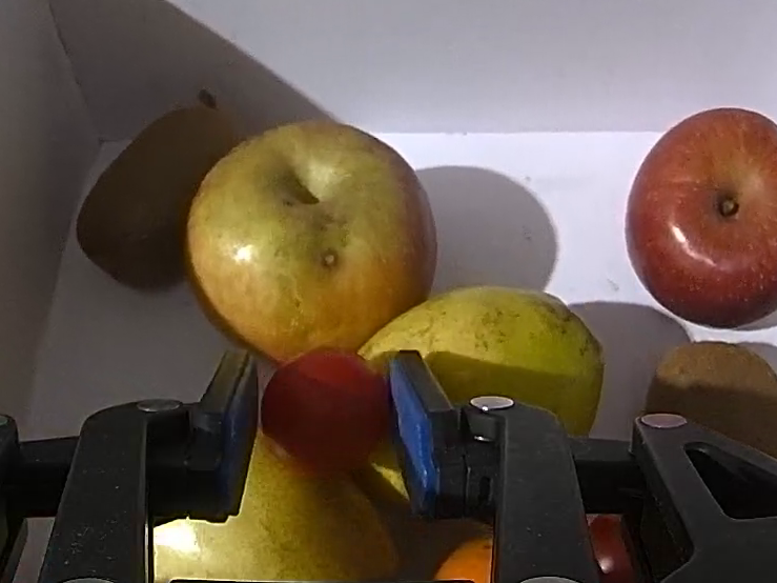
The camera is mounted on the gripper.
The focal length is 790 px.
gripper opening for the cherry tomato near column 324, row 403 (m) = 0.023
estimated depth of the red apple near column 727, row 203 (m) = 0.206
